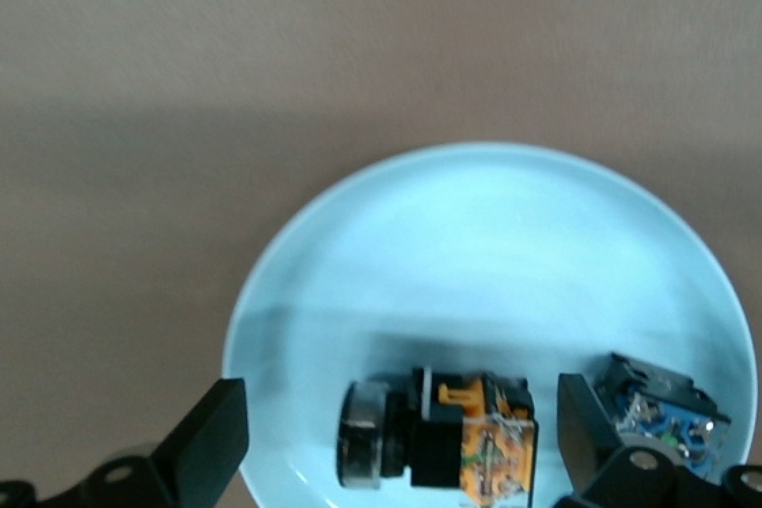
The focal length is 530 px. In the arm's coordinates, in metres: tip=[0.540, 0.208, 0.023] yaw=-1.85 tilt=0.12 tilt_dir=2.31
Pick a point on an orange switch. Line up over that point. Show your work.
Orange switch: at (442, 439)
Going straight down, the gripper lands at: (416, 338)
Gap right in the image ≈ 0.011 m
Gap up in the image ≈ -0.022 m
Image right, in the arm's axes = (cos(yaw), sin(yaw)) = (cos(-1.85), sin(-1.85)) = (-0.276, -0.961)
Image up, in the arm's axes = (-sin(yaw), cos(yaw)) = (0.961, -0.276)
Move = gap right × image right + gap up × image up = 0.011 × (-0.276, -0.961) + (-0.022) × (0.961, -0.276) = (-0.024, -0.004) m
Target = tip + move = (0.540, 0.208) + (-0.024, -0.004) = (0.516, 0.204) m
Length of the move = √((-0.024)² + (-0.004)²) = 0.024 m
Lined up already (within 0.02 m)? 0.024 ≥ 0.02, so no
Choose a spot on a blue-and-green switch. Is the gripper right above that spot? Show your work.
Blue-and-green switch: at (660, 412)
Going straight down, the gripper lands at: (416, 338)
Gap right in the image ≈ 0.082 m
Gap up in the image ≈ -0.013 m
Image right, in the arm's axes = (cos(yaw), sin(yaw)) = (cos(-1.85), sin(-1.85)) = (-0.276, -0.961)
Image up, in the arm's axes = (-sin(yaw), cos(yaw)) = (0.961, -0.276)
Move = gap right × image right + gap up × image up = 0.082 × (-0.276, -0.961) + (-0.013) × (0.961, -0.276) = (-0.035, -0.075) m
Target = tip + move = (0.540, 0.208) + (-0.035, -0.075) = (0.505, 0.133) m
Length of the move = √((-0.035)² + (-0.075)²) = 0.083 m
Lined up (within 0.02 m)? 0.083 ≥ 0.02, so no
